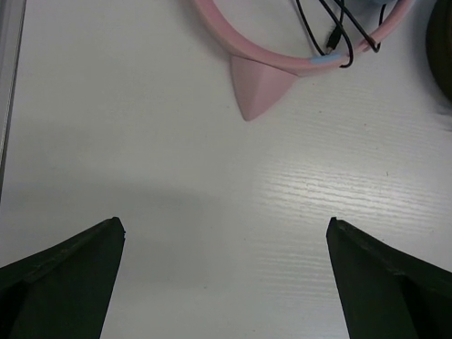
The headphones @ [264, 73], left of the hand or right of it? right
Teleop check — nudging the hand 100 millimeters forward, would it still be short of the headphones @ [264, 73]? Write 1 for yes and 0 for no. 1
